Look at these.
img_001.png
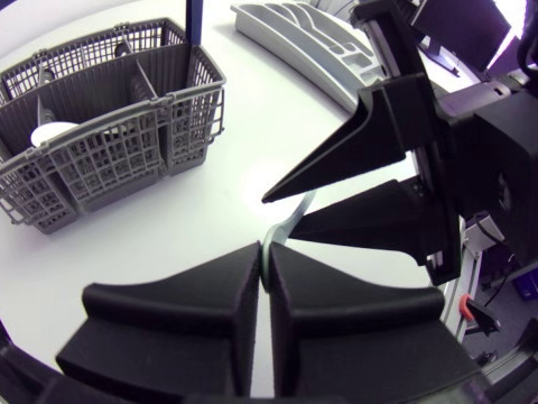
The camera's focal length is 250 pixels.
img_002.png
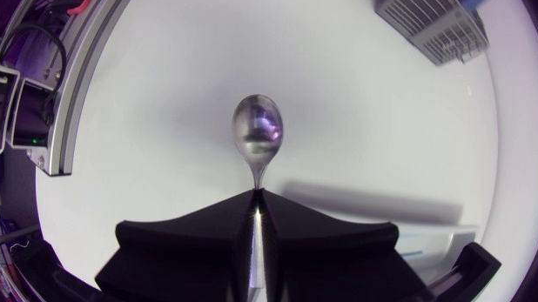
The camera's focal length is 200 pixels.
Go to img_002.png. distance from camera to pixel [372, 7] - 198mm.
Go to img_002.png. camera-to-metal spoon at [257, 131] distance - 107mm.
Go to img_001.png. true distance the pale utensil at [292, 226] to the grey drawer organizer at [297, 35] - 481mm.
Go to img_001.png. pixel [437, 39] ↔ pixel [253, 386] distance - 1407mm.
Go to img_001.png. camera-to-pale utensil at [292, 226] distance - 132mm.
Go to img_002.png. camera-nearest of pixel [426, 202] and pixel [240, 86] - Pixel [240, 86].
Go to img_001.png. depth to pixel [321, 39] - 538mm.
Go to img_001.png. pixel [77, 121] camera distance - 186mm.
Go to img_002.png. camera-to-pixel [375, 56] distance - 195mm.
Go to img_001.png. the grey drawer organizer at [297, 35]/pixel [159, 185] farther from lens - The grey drawer organizer at [297, 35].
